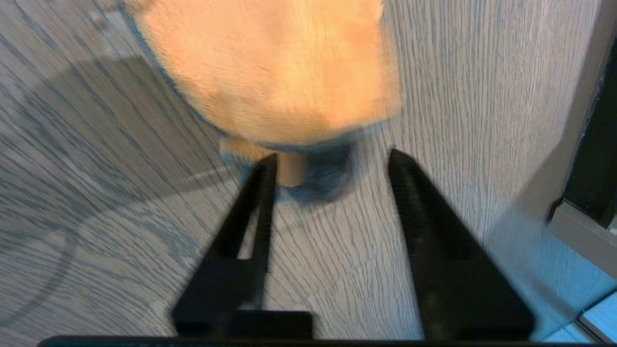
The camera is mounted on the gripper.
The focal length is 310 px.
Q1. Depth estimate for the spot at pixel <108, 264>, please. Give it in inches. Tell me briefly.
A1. Depth: 7.5 inches.

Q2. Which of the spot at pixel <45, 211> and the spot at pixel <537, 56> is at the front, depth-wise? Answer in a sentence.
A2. The spot at pixel <45, 211> is nearer.

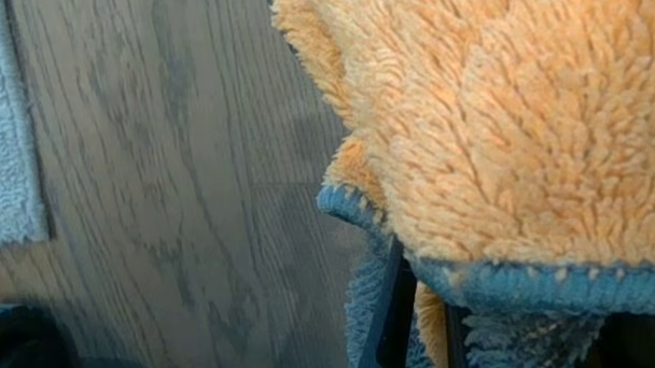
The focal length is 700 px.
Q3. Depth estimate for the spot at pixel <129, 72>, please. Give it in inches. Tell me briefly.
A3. Depth: 18.8 inches.

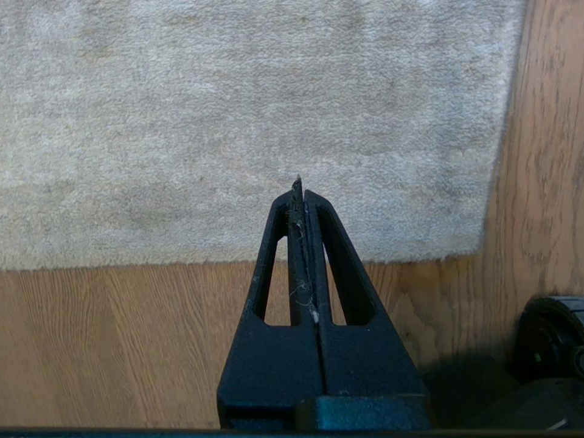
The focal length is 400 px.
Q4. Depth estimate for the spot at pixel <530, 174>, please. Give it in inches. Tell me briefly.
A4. Depth: 19.0 inches.

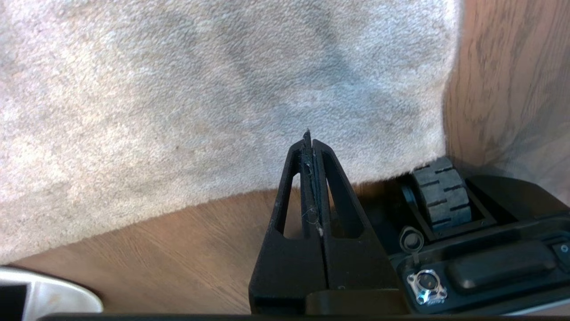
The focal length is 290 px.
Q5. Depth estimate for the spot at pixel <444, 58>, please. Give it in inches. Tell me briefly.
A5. Depth: 13.2 inches.

